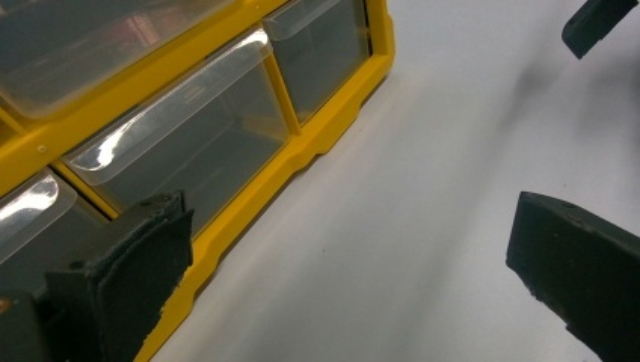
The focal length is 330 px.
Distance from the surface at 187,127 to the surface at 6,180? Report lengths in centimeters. 7.3 centimeters
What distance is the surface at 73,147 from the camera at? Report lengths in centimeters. 12.7 centimeters
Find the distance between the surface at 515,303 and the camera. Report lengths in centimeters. 15.1 centimeters
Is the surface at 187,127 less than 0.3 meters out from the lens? yes
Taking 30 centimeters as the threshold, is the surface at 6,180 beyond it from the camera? no
